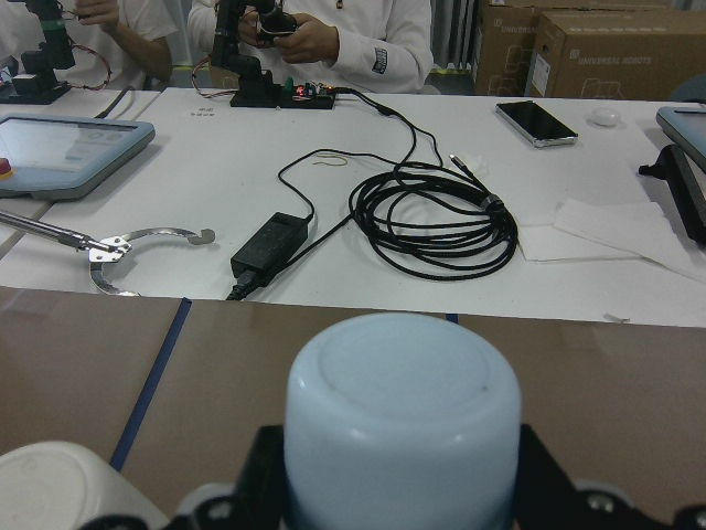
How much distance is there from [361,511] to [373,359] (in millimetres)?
34

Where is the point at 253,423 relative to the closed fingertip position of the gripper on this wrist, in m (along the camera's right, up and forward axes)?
(-0.085, -0.057, 0.210)

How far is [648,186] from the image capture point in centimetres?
75.2

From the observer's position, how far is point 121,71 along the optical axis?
1.310 metres

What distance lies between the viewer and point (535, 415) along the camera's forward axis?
374 mm

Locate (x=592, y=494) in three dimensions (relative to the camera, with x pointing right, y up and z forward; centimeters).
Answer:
(5.1, -4.9, 11.0)

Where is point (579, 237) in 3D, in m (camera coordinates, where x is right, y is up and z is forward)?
(0.287, 0.035, 0.658)

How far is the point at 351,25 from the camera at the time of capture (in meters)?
1.219

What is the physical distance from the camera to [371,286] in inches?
23.38

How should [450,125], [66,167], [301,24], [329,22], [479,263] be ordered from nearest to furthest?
[479,263] → [66,167] → [450,125] → [301,24] → [329,22]

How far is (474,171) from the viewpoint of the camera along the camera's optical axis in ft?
2.580

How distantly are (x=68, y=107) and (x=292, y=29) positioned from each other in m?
0.469

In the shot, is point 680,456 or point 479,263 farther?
point 479,263

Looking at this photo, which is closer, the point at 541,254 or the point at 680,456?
the point at 680,456

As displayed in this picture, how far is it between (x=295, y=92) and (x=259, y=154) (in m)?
0.221

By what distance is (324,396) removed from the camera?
113 mm

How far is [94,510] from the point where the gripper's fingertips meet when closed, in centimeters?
10.1

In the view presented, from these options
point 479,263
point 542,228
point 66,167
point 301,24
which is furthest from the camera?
point 301,24

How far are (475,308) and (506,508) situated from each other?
453mm

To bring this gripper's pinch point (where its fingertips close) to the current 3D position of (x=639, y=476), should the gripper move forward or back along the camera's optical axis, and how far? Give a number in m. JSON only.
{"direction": "forward", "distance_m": 0.178}

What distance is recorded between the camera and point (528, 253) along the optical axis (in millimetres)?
635

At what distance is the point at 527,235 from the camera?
661mm

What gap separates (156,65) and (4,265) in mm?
889

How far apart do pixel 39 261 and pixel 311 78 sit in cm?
78.6

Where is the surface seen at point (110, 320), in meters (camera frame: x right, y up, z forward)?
(-0.214, -0.049, 0.449)

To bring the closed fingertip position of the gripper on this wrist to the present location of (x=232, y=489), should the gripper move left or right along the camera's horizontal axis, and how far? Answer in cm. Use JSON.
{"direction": "left", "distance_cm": 4.0}

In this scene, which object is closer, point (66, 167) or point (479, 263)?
point (479, 263)
